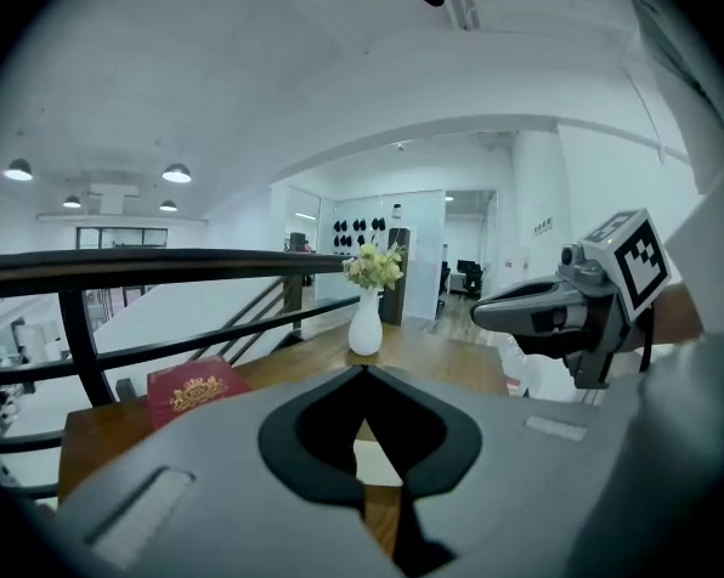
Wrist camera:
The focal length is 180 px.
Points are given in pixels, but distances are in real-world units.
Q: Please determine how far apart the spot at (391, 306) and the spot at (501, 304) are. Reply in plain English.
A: Measured in 3D, the distance from the spot at (391, 306) to the spot at (501, 304) is 1.33 meters.
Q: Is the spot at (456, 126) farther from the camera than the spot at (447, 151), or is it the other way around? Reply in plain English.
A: Checking the spot at (456, 126) against the spot at (447, 151), the farther from the camera turns out to be the spot at (447, 151).
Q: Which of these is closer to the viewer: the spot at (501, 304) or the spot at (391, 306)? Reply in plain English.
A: In the depth comparison of the spot at (501, 304) and the spot at (391, 306), the closer one is the spot at (501, 304).
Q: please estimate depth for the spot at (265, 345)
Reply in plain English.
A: The camera is separated from the spot at (265, 345) by 2.03 meters.
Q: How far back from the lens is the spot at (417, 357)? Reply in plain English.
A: In camera coordinates, the spot at (417, 357) has a depth of 0.53 meters.
